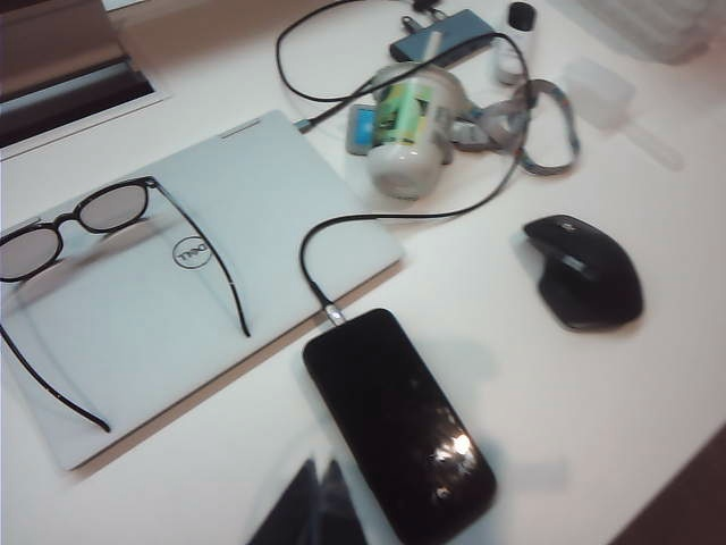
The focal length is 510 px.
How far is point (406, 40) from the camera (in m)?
0.59
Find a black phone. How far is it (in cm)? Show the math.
Position in the image: (429, 477)
Endpoints: (354, 454), (447, 400)
Size in pixels = √((447 - 354)² + (454 - 400)²) = 108 px
True size ≈ 8.0 cm
Depth = focal length · true size / size in pixels = 510 · 8.0 / 108 = 37.8 cm
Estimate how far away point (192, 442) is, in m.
0.37
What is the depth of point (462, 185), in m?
0.51
